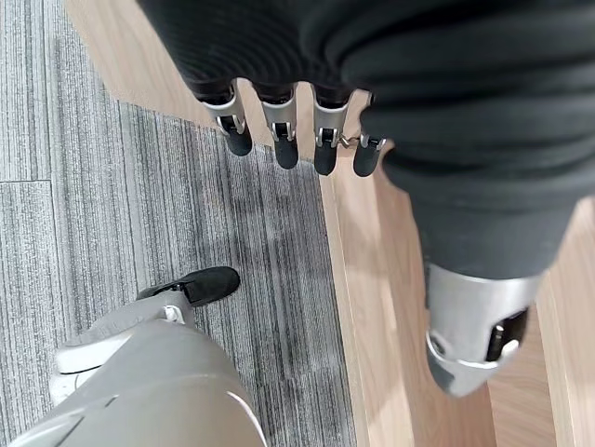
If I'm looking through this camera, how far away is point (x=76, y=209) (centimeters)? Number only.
52.4
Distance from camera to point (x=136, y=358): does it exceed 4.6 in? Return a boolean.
True
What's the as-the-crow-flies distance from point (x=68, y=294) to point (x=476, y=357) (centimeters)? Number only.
63.1
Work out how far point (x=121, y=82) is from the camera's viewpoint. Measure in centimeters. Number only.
46.9
